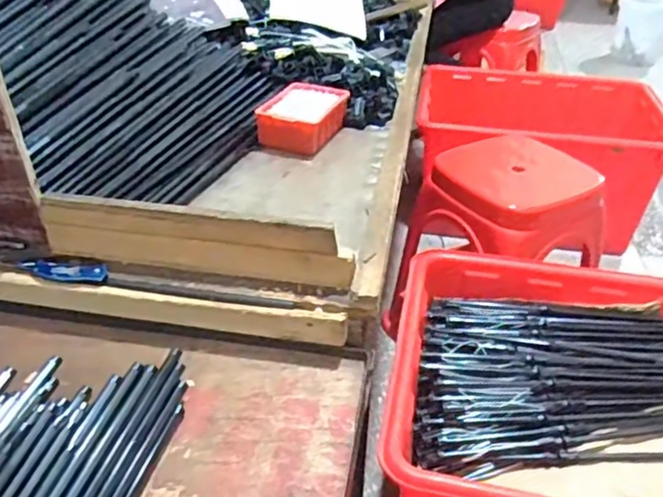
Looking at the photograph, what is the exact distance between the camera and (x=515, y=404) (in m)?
0.971

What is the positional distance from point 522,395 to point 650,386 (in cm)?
20.9

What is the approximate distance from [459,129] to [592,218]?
51.0 centimetres

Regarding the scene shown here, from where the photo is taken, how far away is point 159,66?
2.979 feet

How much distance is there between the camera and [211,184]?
805mm

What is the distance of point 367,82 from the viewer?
1.064 m

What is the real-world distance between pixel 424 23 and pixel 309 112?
66.2 cm

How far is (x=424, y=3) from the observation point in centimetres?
146.3

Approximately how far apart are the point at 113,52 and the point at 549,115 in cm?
137.8

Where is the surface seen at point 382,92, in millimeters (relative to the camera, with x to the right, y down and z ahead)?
(86, -265, 1043)

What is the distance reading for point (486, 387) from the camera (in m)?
0.999

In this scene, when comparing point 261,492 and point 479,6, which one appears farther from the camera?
point 479,6

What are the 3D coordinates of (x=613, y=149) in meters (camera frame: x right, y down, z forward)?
(0.683, -0.240, 1.487)

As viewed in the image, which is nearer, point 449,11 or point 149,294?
point 149,294

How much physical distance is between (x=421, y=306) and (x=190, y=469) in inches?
25.09

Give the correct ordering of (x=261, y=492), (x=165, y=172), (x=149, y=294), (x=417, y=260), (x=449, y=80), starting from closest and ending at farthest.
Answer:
(x=261, y=492)
(x=149, y=294)
(x=165, y=172)
(x=417, y=260)
(x=449, y=80)

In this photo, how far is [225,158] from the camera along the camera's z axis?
0.856 meters

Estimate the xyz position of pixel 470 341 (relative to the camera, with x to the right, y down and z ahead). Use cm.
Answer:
(24.4, 16.3, 108.1)

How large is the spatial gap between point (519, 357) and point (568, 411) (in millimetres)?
111

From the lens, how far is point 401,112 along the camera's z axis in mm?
983

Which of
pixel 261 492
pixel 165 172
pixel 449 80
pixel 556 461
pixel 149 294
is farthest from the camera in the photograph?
pixel 449 80

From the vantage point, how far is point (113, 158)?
764mm

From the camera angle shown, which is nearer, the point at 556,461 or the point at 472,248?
the point at 556,461
